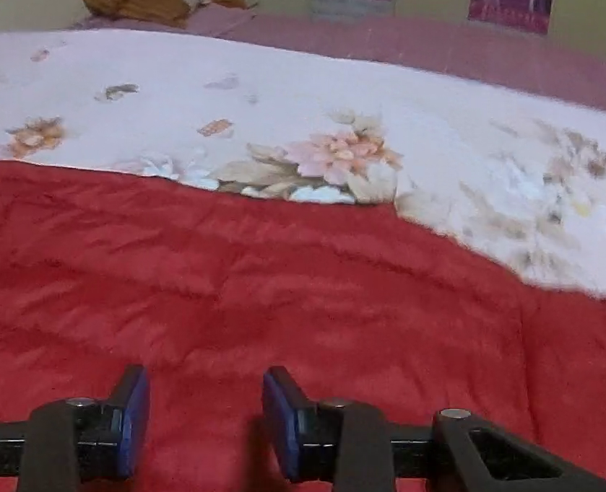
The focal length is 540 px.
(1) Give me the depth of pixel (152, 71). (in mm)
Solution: Approximately 586 mm.
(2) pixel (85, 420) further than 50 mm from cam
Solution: Yes.
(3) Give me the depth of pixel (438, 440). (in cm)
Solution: Approximately 8.9 cm.
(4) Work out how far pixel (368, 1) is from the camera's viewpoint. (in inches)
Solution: Approximately 89.3 in.
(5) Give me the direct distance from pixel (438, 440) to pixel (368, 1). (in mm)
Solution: Approximately 2478 mm.
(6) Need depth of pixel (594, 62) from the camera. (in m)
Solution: Approximately 1.690 m.
